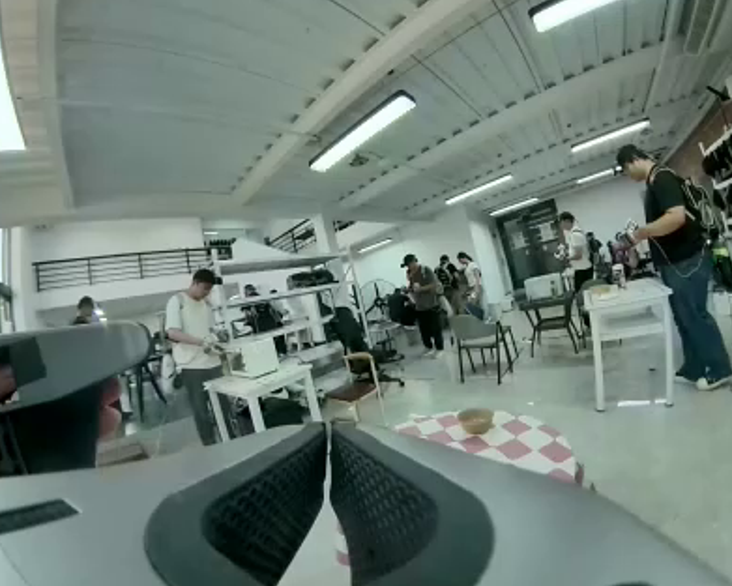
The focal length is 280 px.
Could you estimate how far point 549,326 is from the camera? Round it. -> 3.2 m.
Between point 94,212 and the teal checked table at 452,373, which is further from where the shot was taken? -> I can't answer that: there isn't a teal checked table in the photo.
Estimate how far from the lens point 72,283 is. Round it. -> 4.2 m.
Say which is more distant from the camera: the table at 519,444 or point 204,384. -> Point 204,384.
